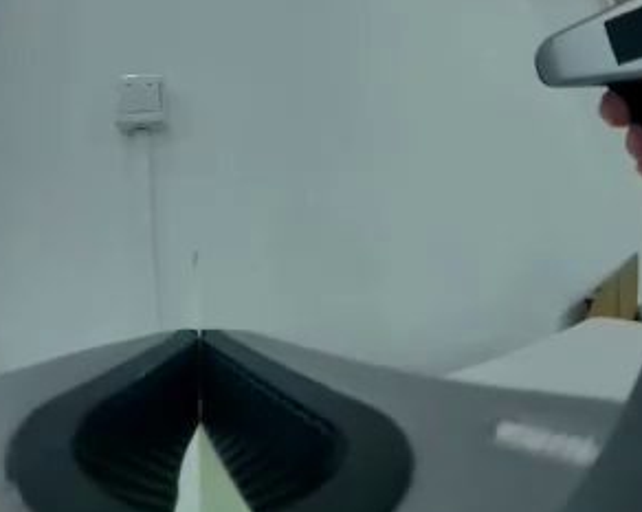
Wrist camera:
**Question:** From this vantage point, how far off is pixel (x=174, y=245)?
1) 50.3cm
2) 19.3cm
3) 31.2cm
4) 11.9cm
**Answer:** 1

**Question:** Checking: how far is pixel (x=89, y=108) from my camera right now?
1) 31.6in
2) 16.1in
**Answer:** 2

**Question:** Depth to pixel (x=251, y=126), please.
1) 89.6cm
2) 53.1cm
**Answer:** 2

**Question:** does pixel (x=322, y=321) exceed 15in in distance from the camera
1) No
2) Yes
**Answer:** 2

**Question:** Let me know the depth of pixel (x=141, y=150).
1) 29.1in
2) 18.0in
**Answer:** 2

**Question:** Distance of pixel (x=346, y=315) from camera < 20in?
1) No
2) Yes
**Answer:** 1

